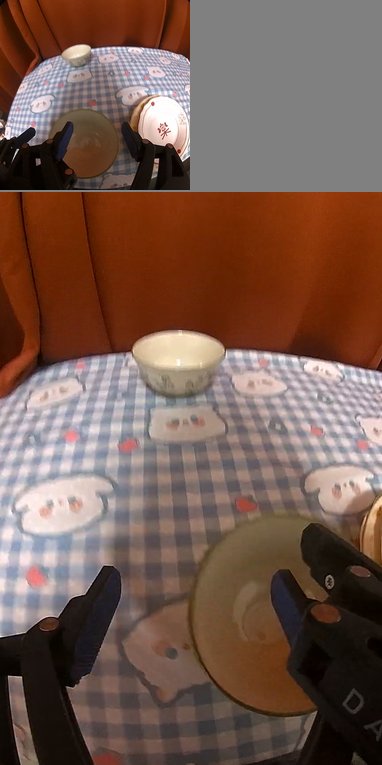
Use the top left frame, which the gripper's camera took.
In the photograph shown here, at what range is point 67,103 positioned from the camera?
276mm

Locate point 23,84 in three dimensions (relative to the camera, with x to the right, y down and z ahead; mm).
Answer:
(-393, -64, 379)

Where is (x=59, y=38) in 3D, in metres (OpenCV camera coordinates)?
(-0.185, -0.296, 0.376)

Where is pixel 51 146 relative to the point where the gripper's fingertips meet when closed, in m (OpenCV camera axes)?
(-0.046, 0.003, -0.060)

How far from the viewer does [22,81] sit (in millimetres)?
396

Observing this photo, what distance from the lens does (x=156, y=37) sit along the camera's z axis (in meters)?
0.35

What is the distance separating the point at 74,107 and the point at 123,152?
0.19 meters

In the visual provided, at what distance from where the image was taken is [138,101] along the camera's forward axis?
0.830 ft

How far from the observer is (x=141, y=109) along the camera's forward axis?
0.19m

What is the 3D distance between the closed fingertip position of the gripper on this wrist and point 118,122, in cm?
11.8

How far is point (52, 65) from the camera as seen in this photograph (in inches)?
16.44

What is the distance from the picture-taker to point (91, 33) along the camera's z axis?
377mm

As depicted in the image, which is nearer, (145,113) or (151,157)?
(151,157)

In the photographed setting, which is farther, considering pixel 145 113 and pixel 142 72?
pixel 142 72

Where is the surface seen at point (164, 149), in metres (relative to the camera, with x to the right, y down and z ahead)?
(0.068, 0.053, 0.056)

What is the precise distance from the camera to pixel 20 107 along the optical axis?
0.29 m

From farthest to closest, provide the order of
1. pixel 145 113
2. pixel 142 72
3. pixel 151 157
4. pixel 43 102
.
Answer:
pixel 142 72
pixel 43 102
pixel 145 113
pixel 151 157

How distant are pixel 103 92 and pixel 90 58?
0.22 m

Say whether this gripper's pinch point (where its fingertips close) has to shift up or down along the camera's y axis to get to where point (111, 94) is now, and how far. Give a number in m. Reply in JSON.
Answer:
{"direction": "up", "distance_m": 0.044}

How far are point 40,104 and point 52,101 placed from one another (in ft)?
0.18

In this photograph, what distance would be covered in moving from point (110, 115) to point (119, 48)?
0.38m

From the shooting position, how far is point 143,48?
0.42m

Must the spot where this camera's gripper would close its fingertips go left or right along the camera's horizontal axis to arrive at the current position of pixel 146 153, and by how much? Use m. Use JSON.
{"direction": "right", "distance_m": 0.039}

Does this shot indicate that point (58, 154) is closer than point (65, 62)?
Yes

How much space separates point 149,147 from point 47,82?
39.8 centimetres

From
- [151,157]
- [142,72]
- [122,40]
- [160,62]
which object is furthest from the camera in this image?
[122,40]

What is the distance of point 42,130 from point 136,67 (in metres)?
0.42
